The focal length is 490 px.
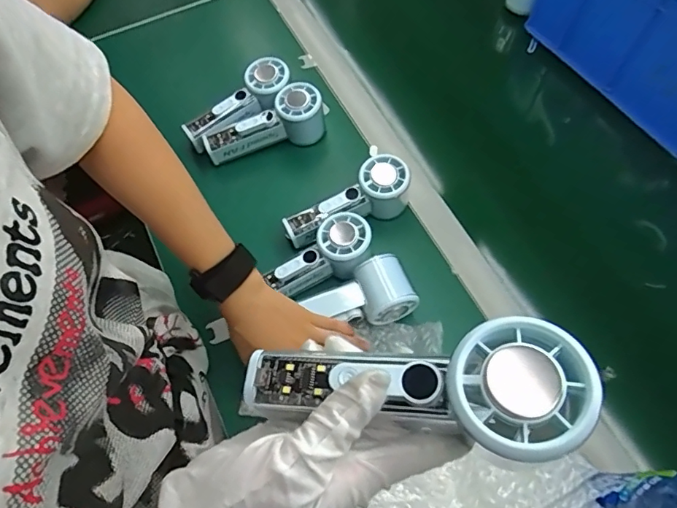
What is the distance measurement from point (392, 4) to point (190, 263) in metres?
0.95

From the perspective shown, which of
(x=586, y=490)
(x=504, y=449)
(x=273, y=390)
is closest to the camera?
(x=504, y=449)

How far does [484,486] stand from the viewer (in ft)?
1.27

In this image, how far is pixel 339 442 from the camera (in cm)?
20.3

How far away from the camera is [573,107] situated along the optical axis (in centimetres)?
71.5

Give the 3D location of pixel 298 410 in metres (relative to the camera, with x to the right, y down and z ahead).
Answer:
(-0.019, 0.075, 0.231)

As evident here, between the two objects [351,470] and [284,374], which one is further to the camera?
[284,374]

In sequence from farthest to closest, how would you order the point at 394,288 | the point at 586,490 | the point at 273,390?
1. the point at 394,288
2. the point at 586,490
3. the point at 273,390

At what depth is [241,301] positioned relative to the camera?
447 mm

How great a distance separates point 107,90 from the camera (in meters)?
0.36

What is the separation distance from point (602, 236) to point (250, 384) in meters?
0.62

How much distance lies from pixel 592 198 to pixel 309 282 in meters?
0.47

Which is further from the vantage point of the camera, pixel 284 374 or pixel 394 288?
pixel 394 288

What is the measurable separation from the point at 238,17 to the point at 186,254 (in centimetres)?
72.0

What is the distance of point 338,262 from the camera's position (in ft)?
1.68

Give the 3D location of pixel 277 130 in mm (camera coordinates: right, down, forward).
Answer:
(-77, -156, 610)

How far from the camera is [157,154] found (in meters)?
0.40

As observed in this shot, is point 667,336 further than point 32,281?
Yes

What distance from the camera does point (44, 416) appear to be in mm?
197

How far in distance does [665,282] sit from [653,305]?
0.03 m

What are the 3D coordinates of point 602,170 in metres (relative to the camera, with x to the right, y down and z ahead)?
(0.386, -0.122, 0.710)

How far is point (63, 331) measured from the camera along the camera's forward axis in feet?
0.70

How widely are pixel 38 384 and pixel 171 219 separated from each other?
0.726ft
